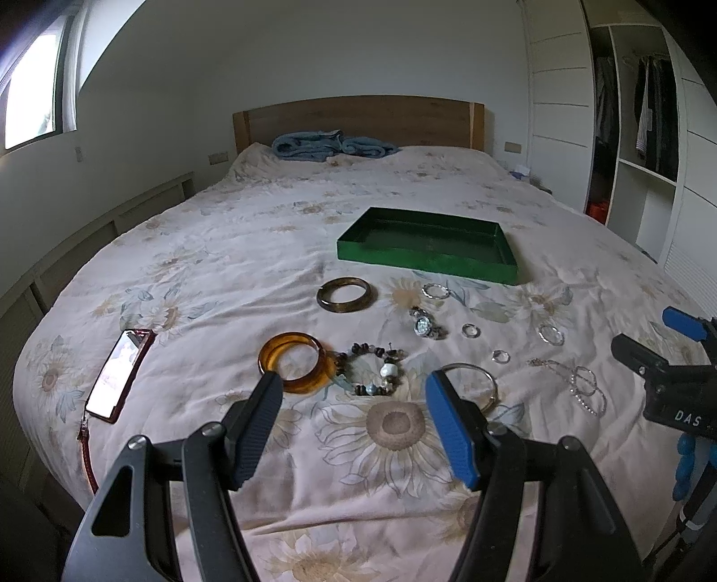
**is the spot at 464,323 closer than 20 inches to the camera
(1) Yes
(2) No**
(1)

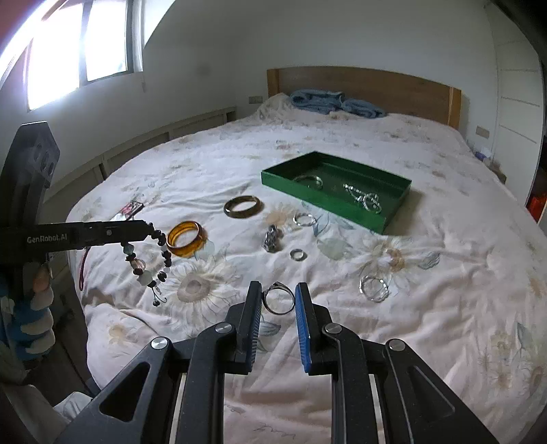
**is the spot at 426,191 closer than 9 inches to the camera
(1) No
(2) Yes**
(1)

